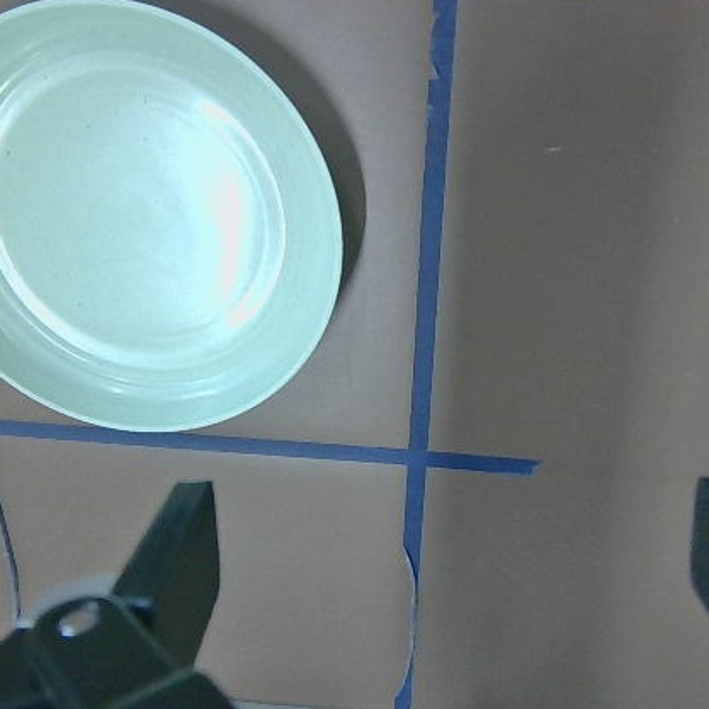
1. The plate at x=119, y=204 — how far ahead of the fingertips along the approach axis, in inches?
around 8.5 inches
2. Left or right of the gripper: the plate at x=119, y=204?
left
